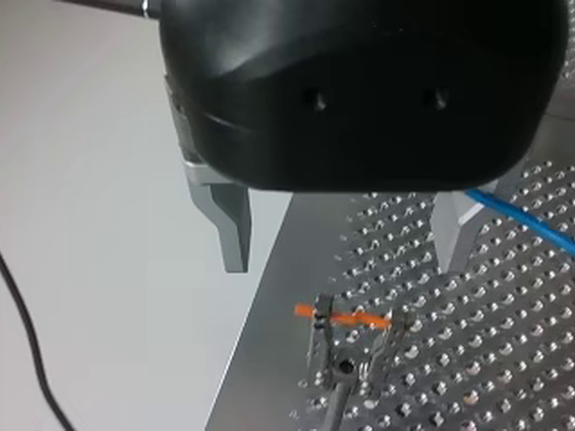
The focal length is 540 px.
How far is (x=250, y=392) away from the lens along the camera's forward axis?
33.7cm

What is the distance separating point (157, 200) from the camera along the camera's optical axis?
450 millimetres

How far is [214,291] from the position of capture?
15.29 inches

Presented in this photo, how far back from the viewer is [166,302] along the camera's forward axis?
15.08 inches

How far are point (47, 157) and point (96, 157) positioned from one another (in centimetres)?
4.2

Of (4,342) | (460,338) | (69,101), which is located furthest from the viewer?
(69,101)

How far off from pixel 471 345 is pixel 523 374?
0.036 meters

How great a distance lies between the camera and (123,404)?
334mm

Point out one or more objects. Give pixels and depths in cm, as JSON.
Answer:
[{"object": "thin post", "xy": [338, 406], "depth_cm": 24.5}, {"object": "small orange clip", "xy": [340, 316], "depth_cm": 19.0}]

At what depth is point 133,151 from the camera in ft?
1.610

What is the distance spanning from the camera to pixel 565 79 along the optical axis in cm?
55.1

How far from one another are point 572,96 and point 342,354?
0.440 metres

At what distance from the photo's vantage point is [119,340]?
0.363m

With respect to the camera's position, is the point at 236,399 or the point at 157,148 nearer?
the point at 236,399

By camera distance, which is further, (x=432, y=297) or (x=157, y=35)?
(x=157, y=35)

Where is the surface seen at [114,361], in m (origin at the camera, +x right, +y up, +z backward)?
(-0.111, -0.094, -0.353)

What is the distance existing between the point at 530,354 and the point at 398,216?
13.9cm

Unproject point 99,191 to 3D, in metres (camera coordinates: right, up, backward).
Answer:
(-0.154, 0.020, -0.456)
